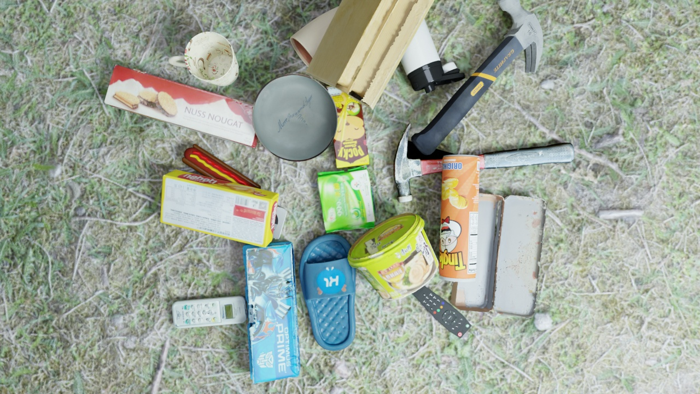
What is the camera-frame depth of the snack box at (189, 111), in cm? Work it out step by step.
Edges: (108, 86), (254, 129)
Actual span parallel to the image plane ≈ 27.2 cm
Span in the image = √((254 - 108)² + (129 - 86)²) = 152 px
Focal length ≈ 500 px
Depth = focal length · actual span / span in the image = 500 · 27.2 / 152 = 89.5 cm
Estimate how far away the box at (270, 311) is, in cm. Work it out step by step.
Edges: (269, 243), (276, 379)
Actual span parallel to the image plane ≈ 24.3 cm
Span in the image = √((276 - 269)² + (379 - 243)²) = 136 px
Depth = focal length · actual span / span in the image = 500 · 24.3 / 136 = 89.3 cm
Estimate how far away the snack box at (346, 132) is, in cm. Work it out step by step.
Edges: (333, 87), (343, 168)
Actual span parallel to the image plane ≈ 14.8 cm
Span in the image = √((343 - 333)² + (168 - 87)²) = 82 px
Depth = focal length · actual span / span in the image = 500 · 14.8 / 82 = 90.2 cm
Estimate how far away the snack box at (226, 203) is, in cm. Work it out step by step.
Edges: (161, 193), (275, 220)
Actual span parallel to the image plane ≈ 20.4 cm
Span in the image = √((275 - 161)² + (220 - 193)²) = 117 px
Depth = focal length · actual span / span in the image = 500 · 20.4 / 117 = 87.2 cm
